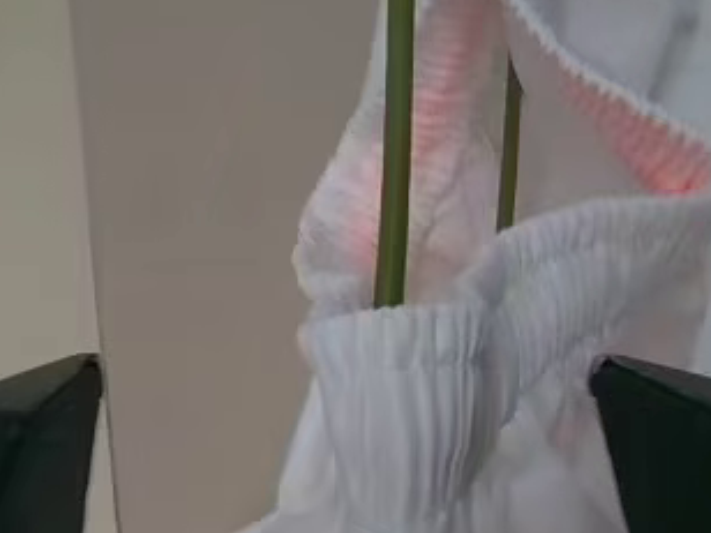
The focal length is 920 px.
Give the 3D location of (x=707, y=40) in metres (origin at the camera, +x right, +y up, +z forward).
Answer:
(0.115, 0.074, 0.319)

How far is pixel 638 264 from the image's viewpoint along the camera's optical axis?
12.6 cm

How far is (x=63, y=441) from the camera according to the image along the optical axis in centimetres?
8.4

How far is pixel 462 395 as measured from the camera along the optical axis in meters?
0.11

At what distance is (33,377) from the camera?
0.09m

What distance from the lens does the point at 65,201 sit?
0.43 metres

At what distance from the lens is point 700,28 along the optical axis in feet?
1.06

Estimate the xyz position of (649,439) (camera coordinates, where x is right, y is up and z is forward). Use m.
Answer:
(0.030, -0.018, 0.095)

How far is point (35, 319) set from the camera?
0.40 meters

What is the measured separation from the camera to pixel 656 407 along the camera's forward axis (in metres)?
0.10

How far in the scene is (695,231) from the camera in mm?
128
